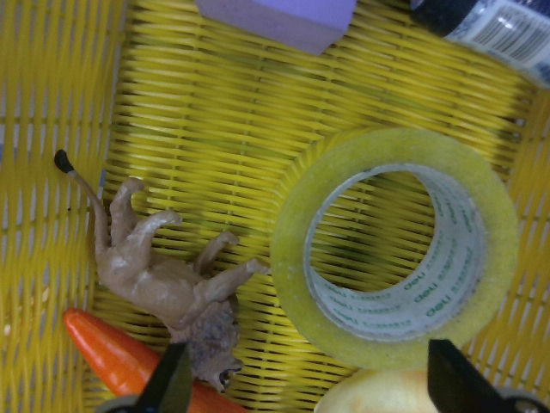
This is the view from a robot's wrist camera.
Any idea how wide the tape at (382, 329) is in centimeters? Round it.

11 centimetres

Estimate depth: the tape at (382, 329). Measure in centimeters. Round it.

19 centimetres

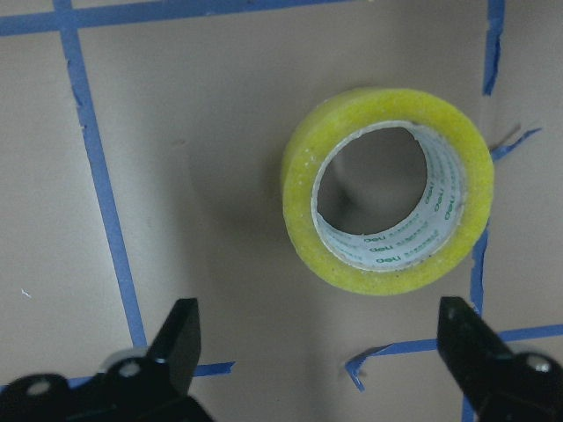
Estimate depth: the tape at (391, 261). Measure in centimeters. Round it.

23 centimetres

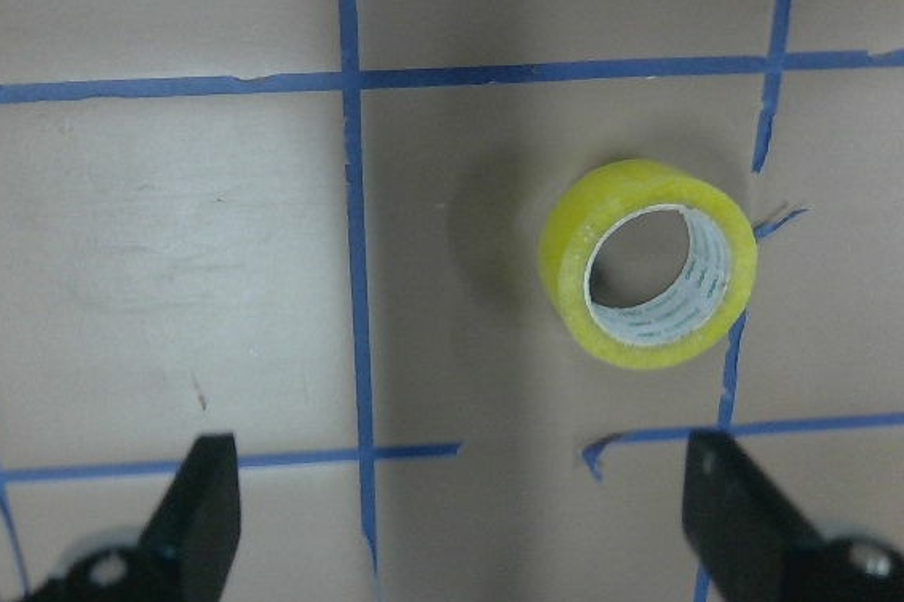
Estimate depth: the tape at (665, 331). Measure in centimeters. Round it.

43 centimetres

